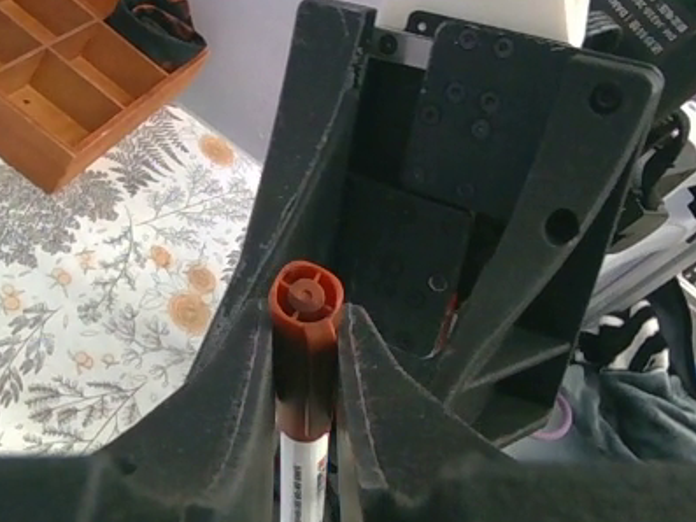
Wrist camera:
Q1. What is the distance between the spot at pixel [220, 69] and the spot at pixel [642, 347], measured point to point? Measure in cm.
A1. 56.6 cm

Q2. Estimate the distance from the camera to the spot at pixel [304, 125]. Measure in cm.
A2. 20.5 cm

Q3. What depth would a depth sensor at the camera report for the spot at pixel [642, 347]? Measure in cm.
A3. 86.9 cm

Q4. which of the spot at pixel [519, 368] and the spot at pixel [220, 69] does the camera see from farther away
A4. The spot at pixel [220, 69]

